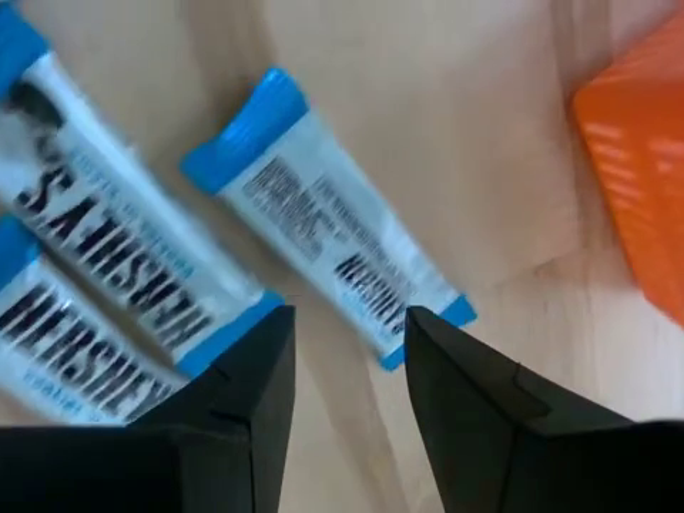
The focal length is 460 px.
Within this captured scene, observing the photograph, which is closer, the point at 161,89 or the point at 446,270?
the point at 161,89

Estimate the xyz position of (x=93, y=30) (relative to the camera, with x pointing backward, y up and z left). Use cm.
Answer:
(-10.0, 5.1, 5.6)

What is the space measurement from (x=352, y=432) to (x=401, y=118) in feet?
0.334

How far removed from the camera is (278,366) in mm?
75

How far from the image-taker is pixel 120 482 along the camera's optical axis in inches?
1.32

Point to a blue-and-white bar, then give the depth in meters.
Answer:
(319, 248), 0.123 meters

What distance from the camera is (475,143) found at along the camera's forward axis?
14.0cm

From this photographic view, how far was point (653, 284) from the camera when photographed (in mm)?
163

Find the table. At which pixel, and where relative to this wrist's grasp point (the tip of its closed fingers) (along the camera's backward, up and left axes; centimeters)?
(348, 358), offset (-3.8, -1.4, 0.3)

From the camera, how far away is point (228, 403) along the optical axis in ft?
0.204

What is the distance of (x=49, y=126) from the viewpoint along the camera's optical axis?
9.6cm

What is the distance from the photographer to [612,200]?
15.3cm

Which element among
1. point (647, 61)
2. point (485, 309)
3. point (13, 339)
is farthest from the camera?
point (485, 309)

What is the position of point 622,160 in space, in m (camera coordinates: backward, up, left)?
(-0.135, 0.027, -0.079)

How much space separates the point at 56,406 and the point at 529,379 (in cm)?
10.7

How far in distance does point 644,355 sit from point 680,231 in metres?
0.083

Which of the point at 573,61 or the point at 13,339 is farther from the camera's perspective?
the point at 573,61

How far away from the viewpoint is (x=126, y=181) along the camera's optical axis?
4.08 inches

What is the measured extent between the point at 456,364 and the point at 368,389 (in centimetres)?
7.9
